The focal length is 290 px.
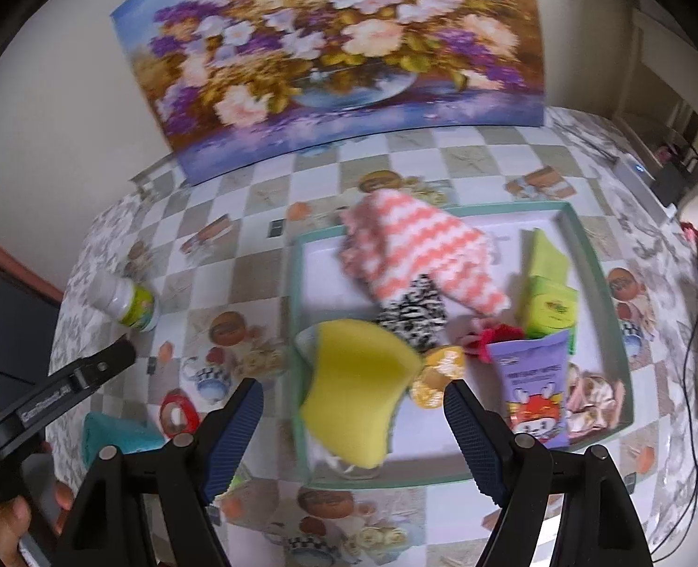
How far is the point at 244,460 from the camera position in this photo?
8.93 inches

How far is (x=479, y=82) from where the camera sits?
0.956 feet

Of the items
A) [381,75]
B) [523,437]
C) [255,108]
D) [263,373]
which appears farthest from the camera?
[255,108]

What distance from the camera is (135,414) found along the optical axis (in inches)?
10.84

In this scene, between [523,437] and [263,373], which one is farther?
[263,373]

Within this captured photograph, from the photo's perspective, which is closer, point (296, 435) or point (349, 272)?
point (296, 435)

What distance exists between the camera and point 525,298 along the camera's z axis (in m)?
0.22

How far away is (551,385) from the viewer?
154 millimetres

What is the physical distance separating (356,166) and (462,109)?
177mm

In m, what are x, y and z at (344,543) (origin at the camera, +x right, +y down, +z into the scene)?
(-0.005, 0.226, 0.173)

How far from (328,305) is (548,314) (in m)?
0.20

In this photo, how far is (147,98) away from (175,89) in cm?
5.8

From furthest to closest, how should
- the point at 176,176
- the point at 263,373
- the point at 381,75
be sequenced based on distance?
1. the point at 176,176
2. the point at 381,75
3. the point at 263,373

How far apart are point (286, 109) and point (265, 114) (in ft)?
0.10

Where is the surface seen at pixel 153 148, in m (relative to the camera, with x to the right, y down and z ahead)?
(-0.411, -0.295, 0.455)

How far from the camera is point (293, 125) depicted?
363 millimetres

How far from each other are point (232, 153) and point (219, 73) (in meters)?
0.14

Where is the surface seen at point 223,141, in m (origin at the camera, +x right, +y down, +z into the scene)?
(-0.193, -0.224, 0.375)

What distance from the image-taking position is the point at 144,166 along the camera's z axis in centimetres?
44.5

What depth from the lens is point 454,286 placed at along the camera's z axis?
0.23 meters

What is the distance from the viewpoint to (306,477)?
0.19m

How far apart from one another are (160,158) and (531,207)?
1.988 ft

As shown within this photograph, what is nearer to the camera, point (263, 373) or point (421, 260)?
point (421, 260)
